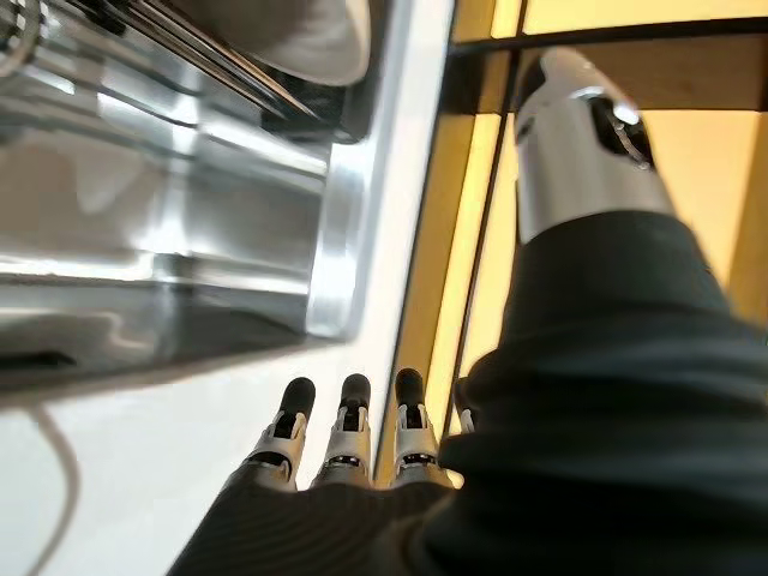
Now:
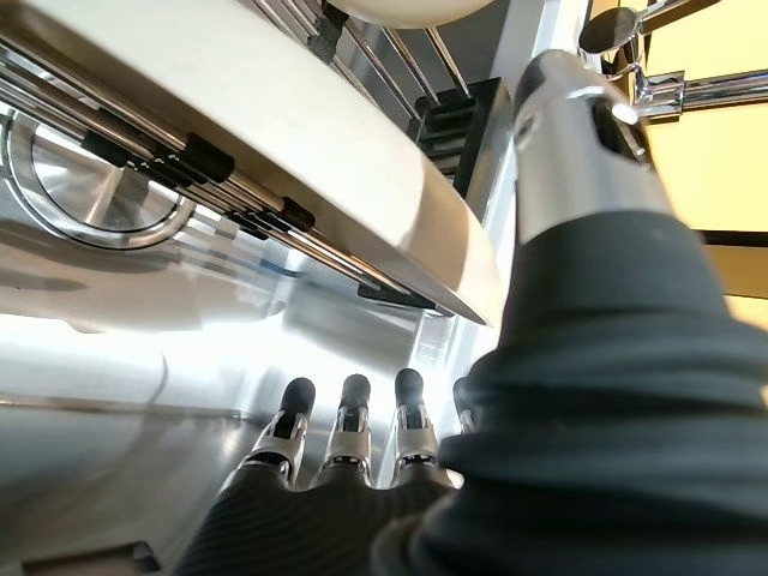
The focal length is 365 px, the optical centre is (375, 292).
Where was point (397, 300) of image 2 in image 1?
[305, 127]
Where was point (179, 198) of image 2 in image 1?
[16, 17]
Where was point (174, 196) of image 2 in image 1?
[12, 17]
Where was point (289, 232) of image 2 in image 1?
[146, 4]
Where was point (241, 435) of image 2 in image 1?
[172, 302]
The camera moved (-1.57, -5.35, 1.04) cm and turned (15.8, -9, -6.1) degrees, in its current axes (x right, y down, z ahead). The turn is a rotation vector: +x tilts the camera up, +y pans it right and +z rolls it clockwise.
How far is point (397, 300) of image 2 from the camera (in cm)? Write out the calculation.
Same point in image 1: (305, 127)
Lens distortion: small
Corrected for the turn = (305, 127) rotated by (-15.8, 9, 6.1) degrees = (378, 236)
Parallax in y = 236 - 300 = -64 px
Pixels from centre = 236 - 292 = -56 px
Depth = (focal length · move down - pixels from centre · move ahead) / parallax = (365 · (-5.35) - (-56) · 1.04) / (-64) = (-1952.75 - (-58.24)) / (-64) = -1894.51 / (-64) = 29.6 cm
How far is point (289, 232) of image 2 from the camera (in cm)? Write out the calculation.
Same point in image 1: (146, 4)
Lens distortion: small
Corrected for the turn = (146, 4) rotated by (-15.8, 9, 6.1) degrees = (266, 139)
Parallax in y = 139 - 232 = -93 px
Pixels from centre = 139 - 292 = -153 px
Depth = (focal length · move down - pixels from centre · move ahead) / parallax = (365 · (-5.35) - (-153) · 1.04) / (-93) = (-1952.75 - (-159.12)) / (-93) = -1793.63 / (-93) = 19.3 cm
